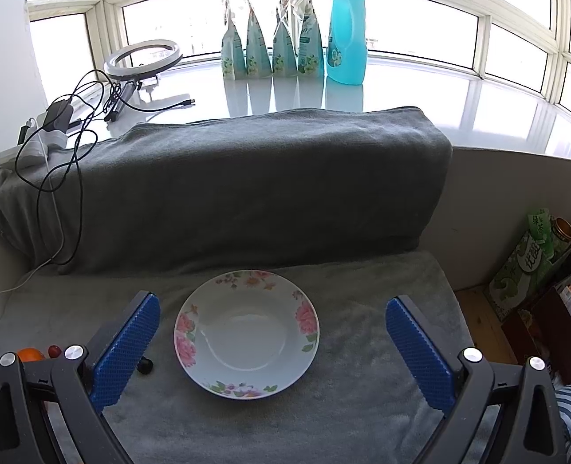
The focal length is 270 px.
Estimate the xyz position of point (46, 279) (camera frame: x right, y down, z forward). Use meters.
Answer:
(-0.470, 0.103, 0.382)

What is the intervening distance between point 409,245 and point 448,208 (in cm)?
9.9

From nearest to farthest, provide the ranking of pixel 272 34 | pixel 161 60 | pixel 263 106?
pixel 263 106, pixel 272 34, pixel 161 60

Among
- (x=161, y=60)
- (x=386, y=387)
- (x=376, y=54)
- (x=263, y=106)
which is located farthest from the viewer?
(x=376, y=54)

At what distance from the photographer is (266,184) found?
0.345 m

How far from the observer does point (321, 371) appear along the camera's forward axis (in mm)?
306

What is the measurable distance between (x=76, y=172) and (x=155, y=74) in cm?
45.4

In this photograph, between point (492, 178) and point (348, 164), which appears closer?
point (348, 164)

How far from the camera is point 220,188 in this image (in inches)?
13.50

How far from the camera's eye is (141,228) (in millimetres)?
376

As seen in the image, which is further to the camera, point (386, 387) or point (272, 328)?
point (272, 328)

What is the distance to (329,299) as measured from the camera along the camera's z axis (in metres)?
0.379

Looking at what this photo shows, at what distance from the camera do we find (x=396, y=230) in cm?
41.7

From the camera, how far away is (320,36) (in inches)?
20.52

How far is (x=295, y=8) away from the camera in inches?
19.04

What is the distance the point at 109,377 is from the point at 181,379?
0.283 metres

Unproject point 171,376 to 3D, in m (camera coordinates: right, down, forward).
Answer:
(-0.143, 0.189, 0.296)

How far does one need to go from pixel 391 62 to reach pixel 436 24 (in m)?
0.398

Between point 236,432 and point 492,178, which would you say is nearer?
point 236,432

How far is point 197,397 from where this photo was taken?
28.0cm

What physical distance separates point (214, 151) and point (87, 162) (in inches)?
7.78

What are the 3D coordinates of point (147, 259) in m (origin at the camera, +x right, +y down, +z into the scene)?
(-0.234, 0.049, 0.424)

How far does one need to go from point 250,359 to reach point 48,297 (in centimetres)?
39.7
